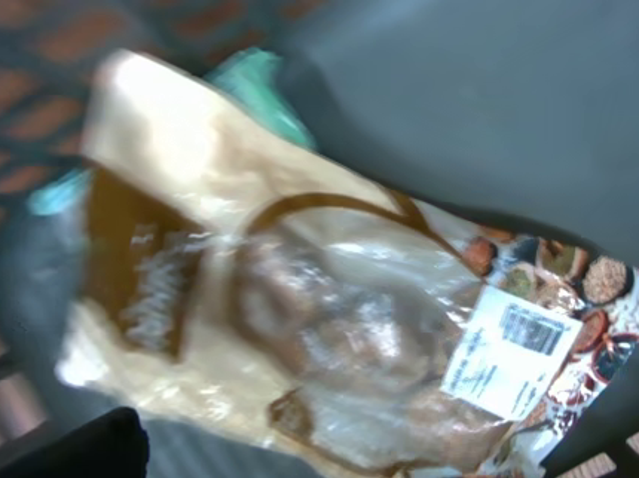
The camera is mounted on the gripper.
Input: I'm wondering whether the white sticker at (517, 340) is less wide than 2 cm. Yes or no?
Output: No.
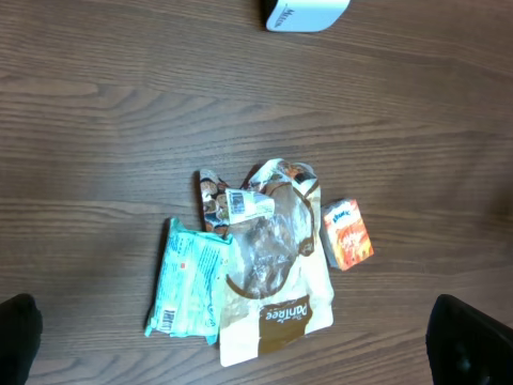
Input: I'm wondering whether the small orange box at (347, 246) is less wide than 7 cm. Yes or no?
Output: Yes.
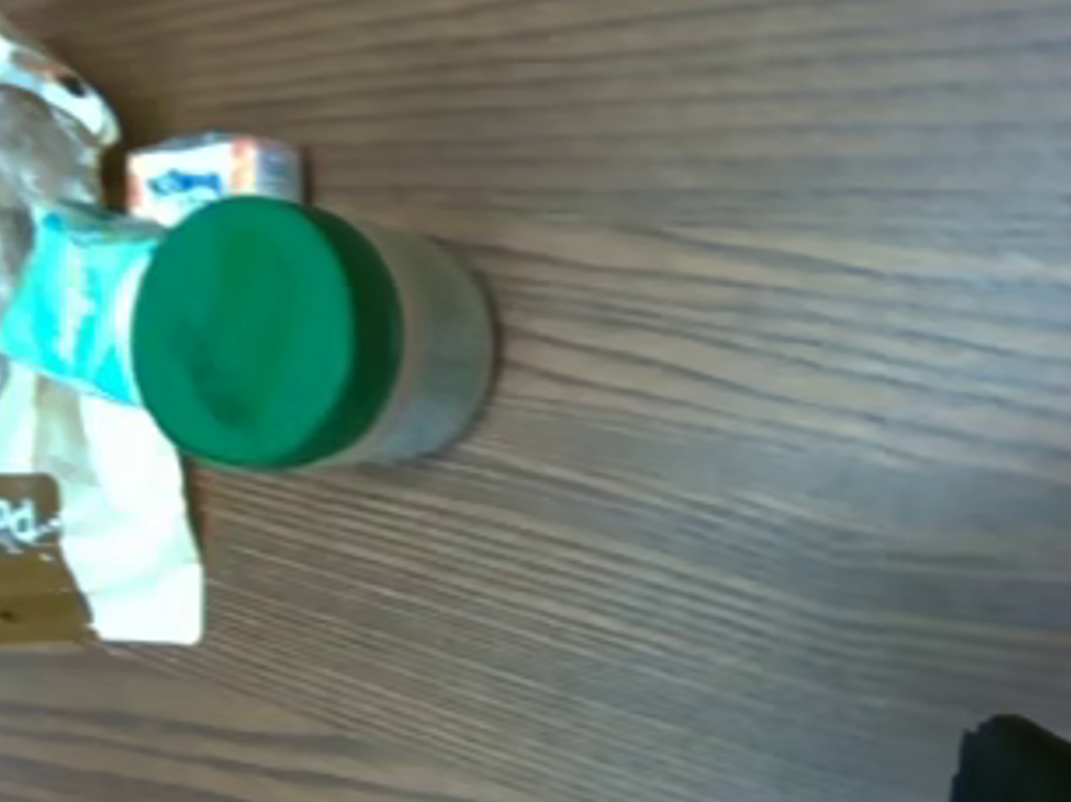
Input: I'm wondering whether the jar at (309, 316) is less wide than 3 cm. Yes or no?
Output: No.
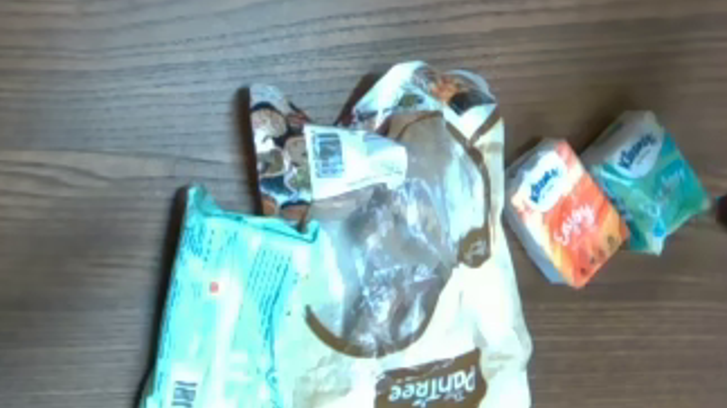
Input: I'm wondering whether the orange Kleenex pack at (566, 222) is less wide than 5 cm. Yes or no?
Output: No.
